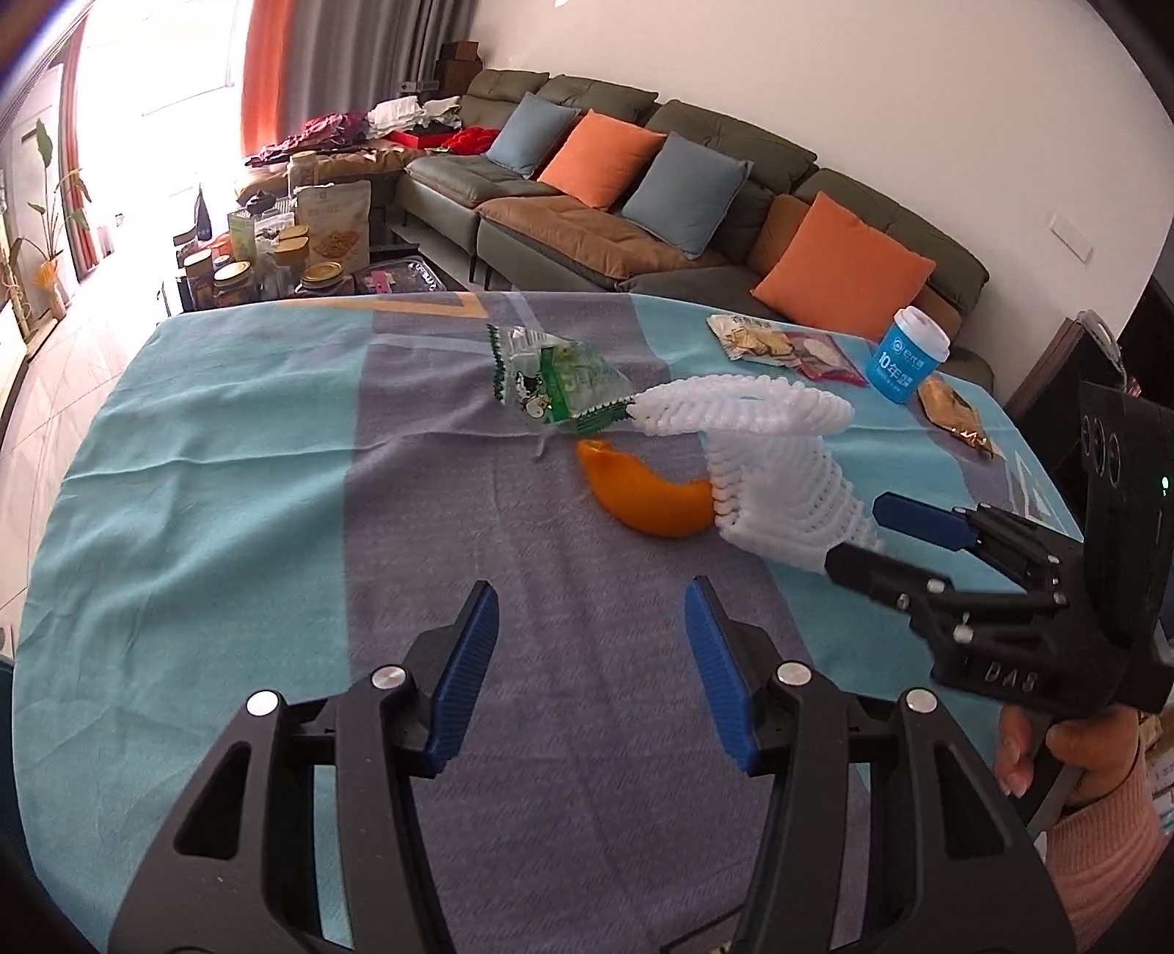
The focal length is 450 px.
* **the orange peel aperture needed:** 24 millimetres.
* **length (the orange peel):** 55 millimetres.
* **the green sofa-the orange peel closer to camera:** The orange peel.
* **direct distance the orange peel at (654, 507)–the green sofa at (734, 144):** 1578 millimetres.
